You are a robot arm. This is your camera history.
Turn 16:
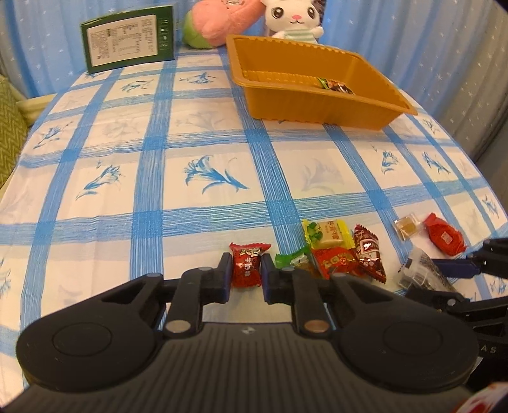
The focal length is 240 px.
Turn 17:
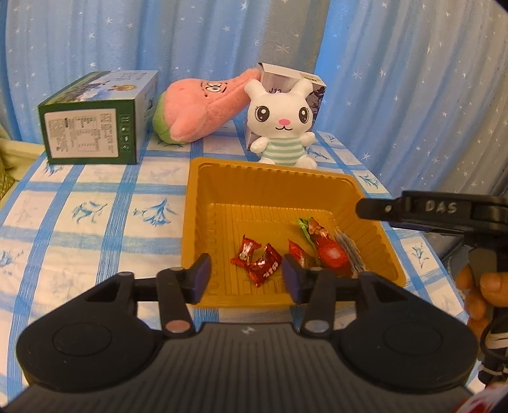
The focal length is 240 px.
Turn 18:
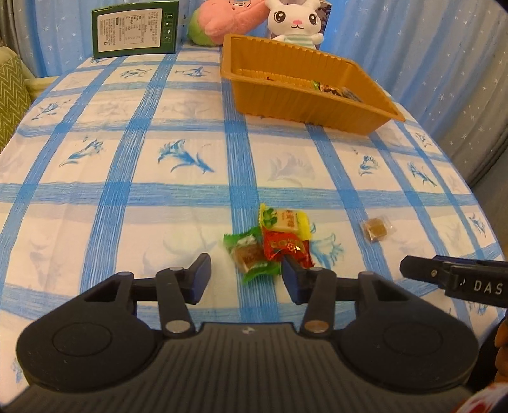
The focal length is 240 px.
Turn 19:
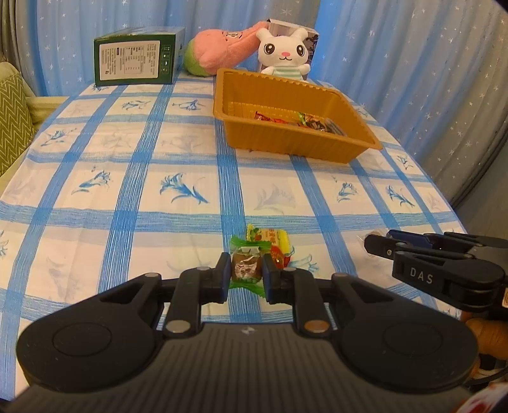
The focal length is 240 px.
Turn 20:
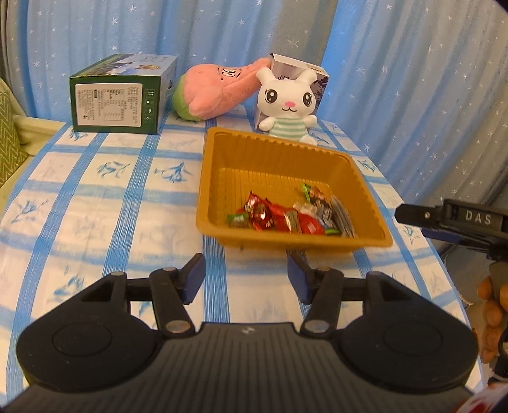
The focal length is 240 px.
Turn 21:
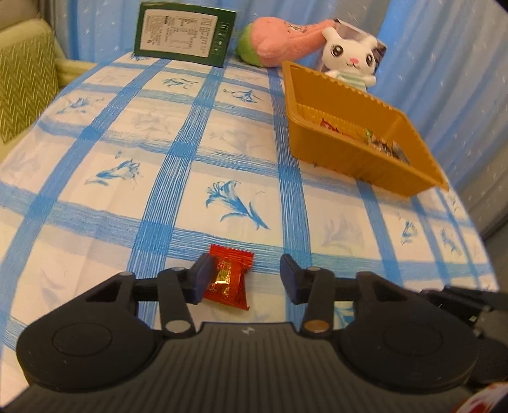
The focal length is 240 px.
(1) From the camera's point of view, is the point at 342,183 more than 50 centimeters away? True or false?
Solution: false
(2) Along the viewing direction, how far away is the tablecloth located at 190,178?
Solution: 22.5 centimeters
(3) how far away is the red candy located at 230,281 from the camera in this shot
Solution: 15.5 centimeters
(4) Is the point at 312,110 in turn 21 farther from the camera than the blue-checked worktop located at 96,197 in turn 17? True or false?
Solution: true
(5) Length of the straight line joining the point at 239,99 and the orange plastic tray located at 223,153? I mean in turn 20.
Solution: 20.0 centimeters
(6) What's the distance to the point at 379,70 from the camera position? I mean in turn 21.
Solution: 64.9 centimeters
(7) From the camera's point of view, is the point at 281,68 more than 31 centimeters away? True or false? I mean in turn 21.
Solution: true
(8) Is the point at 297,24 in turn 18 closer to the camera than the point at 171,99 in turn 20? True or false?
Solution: true
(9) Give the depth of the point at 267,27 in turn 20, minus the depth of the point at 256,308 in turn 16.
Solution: 41.7 centimeters
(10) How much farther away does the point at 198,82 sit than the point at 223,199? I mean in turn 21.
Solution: 14.3 centimeters
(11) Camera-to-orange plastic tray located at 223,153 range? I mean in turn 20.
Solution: 39.7 centimeters
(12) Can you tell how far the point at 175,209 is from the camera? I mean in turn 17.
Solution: 34.3 centimeters
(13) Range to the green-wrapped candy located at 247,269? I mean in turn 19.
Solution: 14.2 centimeters
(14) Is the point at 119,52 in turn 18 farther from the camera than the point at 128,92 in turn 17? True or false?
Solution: true
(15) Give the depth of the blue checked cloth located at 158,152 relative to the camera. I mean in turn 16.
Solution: 24.7 centimeters
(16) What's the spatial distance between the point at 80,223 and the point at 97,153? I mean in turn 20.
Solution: 16.7 centimeters
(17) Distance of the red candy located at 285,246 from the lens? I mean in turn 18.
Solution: 17.1 centimeters
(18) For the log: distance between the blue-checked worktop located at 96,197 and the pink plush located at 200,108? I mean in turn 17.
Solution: 25.2 centimeters
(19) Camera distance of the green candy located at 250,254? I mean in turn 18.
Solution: 16.7 centimeters
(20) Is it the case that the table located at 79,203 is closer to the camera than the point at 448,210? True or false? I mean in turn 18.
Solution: true
